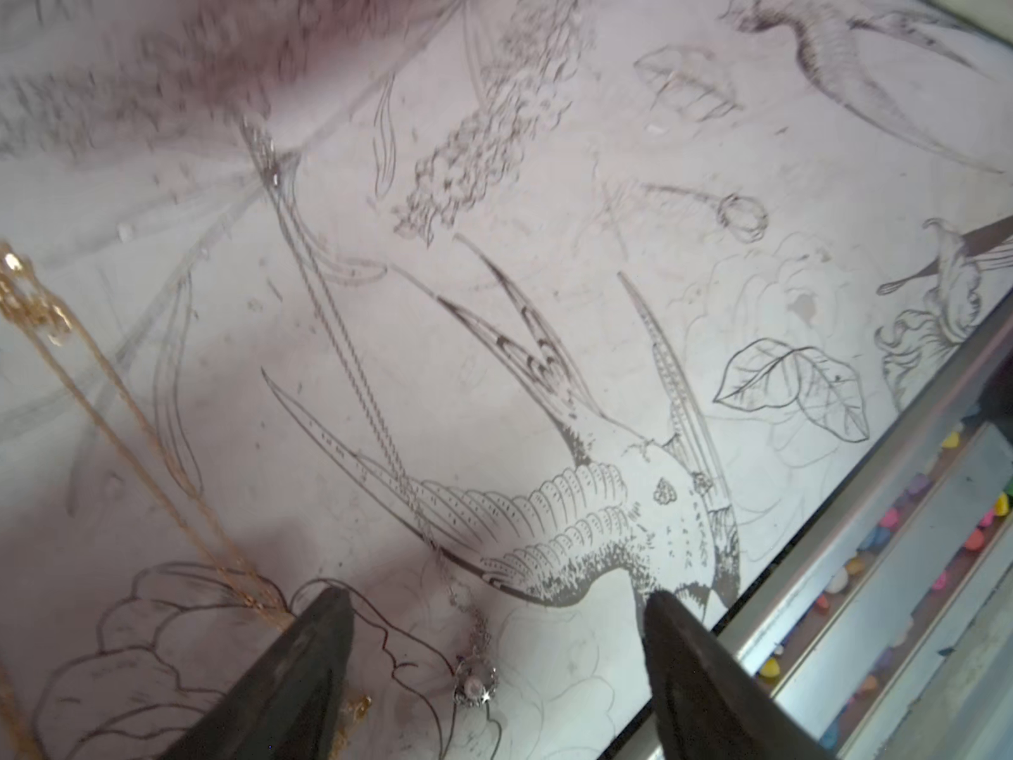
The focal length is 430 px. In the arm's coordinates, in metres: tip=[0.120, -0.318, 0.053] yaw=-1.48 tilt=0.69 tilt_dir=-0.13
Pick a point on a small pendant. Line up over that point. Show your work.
Small pendant: pixel (476, 671)
Going straight down, the gripper lands at: (477, 566)
Gap right in the picture ≈ 0.000 m
Gap up in the picture ≈ -0.029 m
Picture right, in the arm's axes = (cos(yaw), sin(yaw)) = (cos(-1.48), sin(-1.48)) = (0.091, -0.996)
Picture up, in the arm's axes = (-sin(yaw), cos(yaw)) = (0.996, 0.091)
Move = gap right * picture right + gap up * picture up = 0.000 * (0.091, -0.996) + (-0.029) * (0.996, 0.091) = (-0.029, -0.003) m
Goal = tip + move = (0.120, -0.318) + (-0.029, -0.003) = (0.091, -0.321) m
Length of the move = sqrt((-0.029)^2 + (-0.003)^2) = 0.029 m
Already lined up (within 0.02 m)? 0.029 >= 0.02, so no
